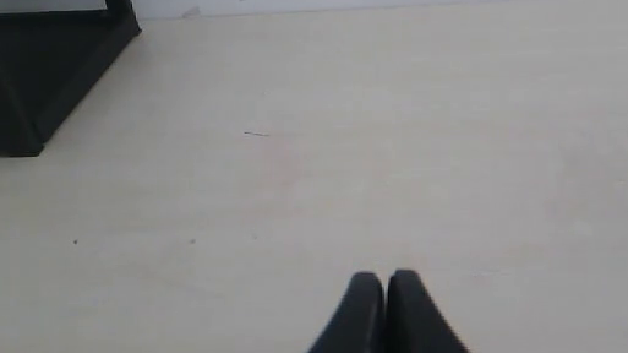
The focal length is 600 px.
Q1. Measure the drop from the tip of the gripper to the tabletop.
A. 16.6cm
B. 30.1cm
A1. A

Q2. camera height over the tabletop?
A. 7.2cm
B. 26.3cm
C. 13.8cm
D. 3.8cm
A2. B

